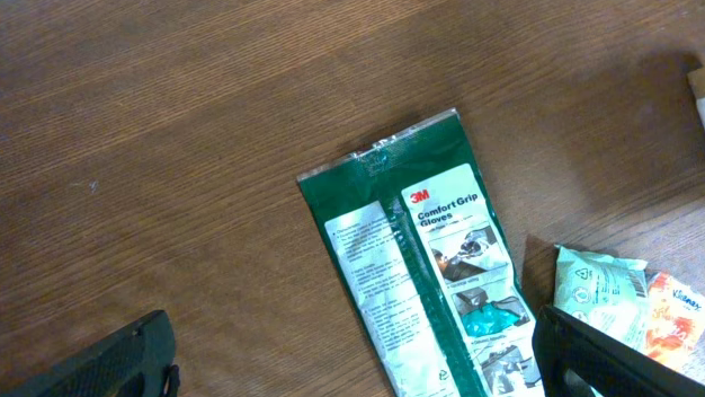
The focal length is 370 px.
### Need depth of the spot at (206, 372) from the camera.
Roughly 30.3 centimetres

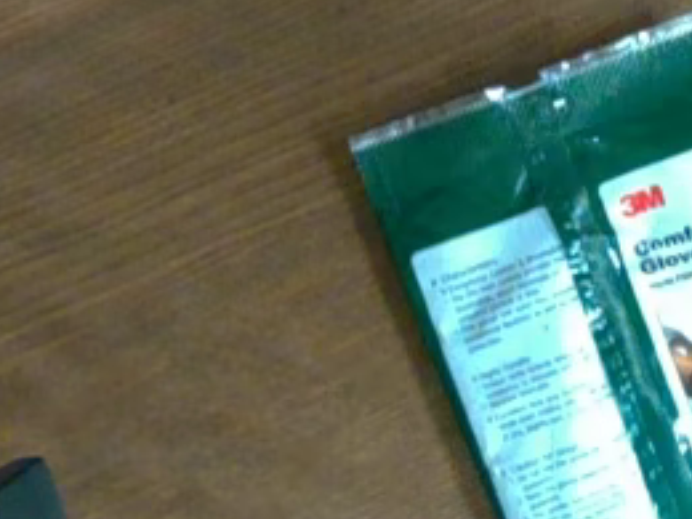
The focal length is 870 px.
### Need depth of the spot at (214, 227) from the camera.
Roughly 32.2 centimetres

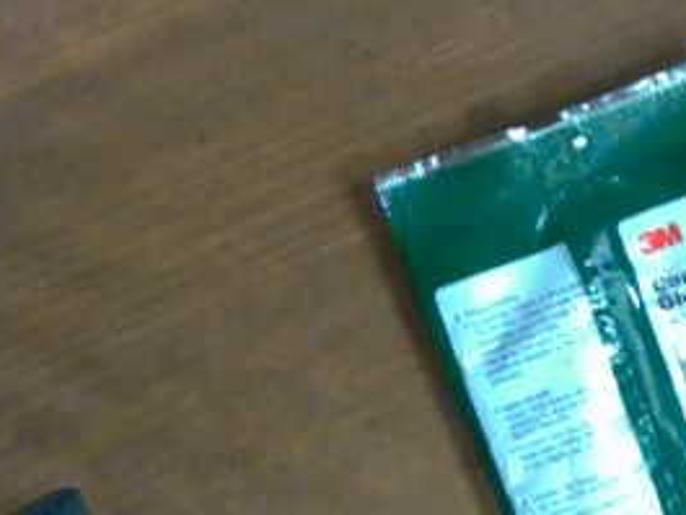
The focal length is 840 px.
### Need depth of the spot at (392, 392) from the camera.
Roughly 31.6 centimetres

